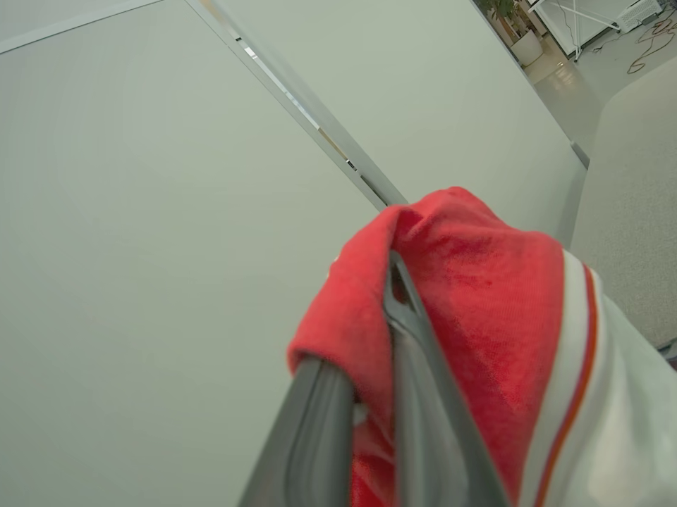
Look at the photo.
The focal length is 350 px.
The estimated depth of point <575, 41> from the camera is 2.65 m.
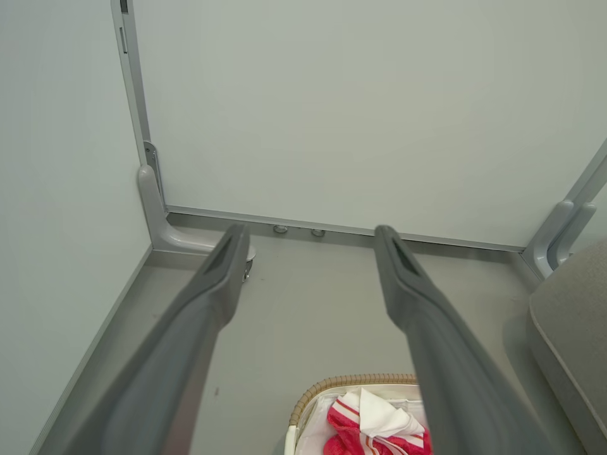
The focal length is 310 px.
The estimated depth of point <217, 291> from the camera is 0.08 m.
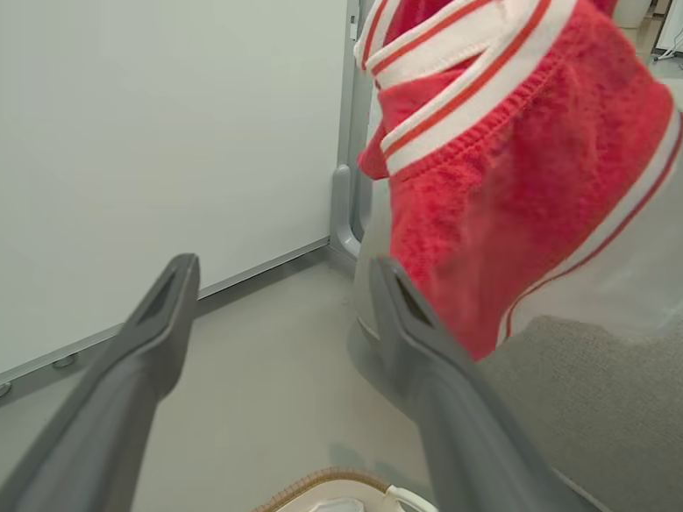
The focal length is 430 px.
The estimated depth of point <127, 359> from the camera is 0.07 m.
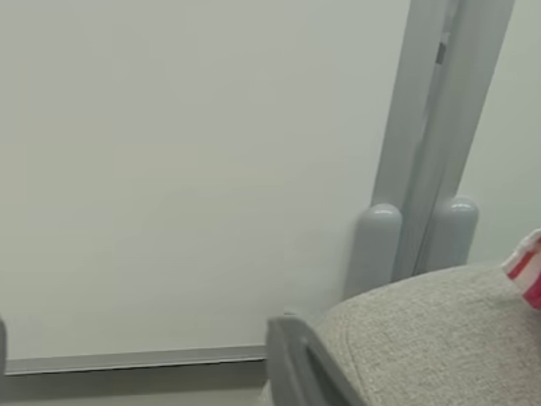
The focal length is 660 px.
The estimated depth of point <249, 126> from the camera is 0.56 m.
